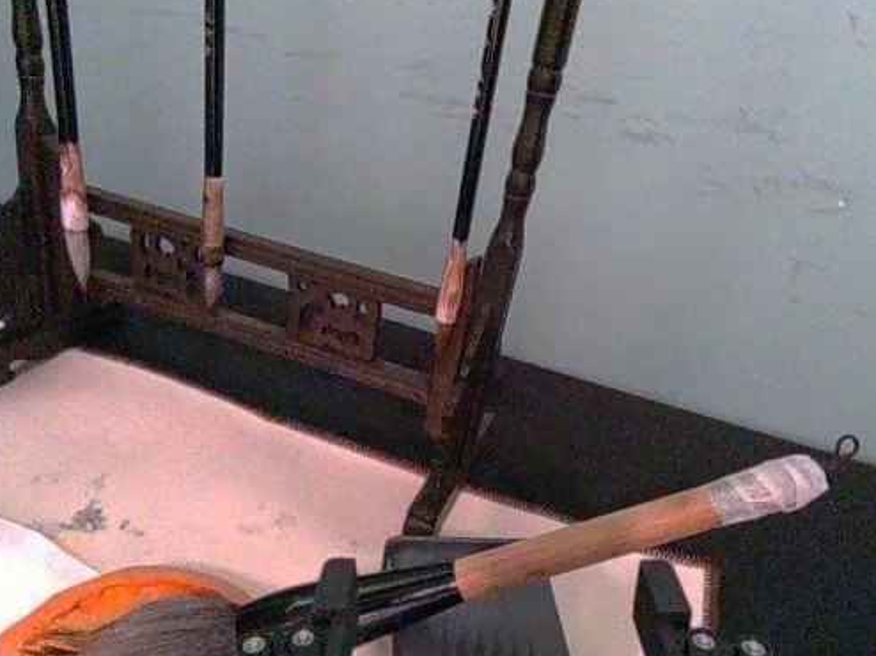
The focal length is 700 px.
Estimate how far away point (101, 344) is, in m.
0.43
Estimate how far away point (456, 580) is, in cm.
21.8
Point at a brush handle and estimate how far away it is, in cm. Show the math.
Position in the image: (782, 484)
Edges: (456, 576), (825, 473)
Apparent span = sqrt((825 - 456)**2 + (576 - 473)**2) = 383 px
Physical span ~ 11.6 cm
Distance = focal length * physical span / apparent span = 700 * 11.6 / 383 = 21.2 cm
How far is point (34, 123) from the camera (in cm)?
34.5
